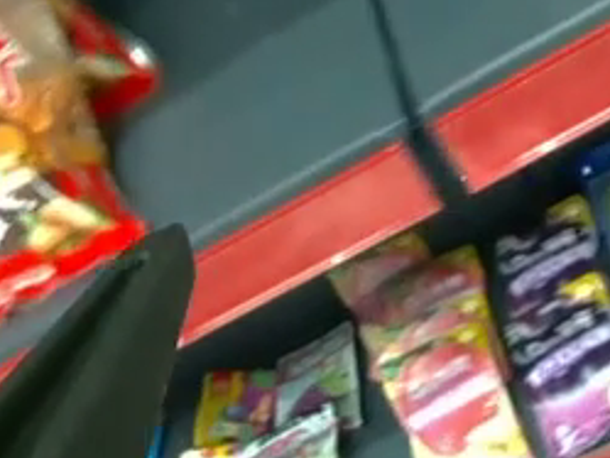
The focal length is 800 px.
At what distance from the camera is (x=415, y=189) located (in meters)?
0.399

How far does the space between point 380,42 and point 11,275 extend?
9.64 inches

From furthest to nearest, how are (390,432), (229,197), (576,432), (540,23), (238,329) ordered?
(238,329), (390,432), (576,432), (229,197), (540,23)

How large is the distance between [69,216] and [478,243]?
0.495m

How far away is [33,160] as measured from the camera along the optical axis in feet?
1.554

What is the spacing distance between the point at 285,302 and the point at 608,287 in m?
0.367

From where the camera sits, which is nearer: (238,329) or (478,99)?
(478,99)

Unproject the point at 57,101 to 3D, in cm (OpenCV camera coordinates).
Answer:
(-13.8, -7.1, 50.1)

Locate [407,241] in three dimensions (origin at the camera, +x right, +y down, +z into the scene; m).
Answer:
(0.113, 0.014, 0.874)

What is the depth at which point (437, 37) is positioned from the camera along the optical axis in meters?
0.412

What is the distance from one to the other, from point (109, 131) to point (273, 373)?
1.456 ft

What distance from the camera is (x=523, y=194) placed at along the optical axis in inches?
32.52

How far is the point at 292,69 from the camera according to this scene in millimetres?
479

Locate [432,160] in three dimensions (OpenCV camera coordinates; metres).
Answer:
(0.063, -0.033, 0.393)

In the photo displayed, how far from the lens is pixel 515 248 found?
2.655ft

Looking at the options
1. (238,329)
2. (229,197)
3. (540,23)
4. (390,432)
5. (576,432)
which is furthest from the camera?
(238,329)

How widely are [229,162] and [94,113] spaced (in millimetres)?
163

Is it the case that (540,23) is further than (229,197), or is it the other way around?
(229,197)

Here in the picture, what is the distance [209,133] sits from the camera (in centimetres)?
49.2

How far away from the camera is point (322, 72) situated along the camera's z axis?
459mm

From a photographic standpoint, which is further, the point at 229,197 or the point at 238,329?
the point at 238,329

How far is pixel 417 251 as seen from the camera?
877mm

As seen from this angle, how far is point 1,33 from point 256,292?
20.8 centimetres
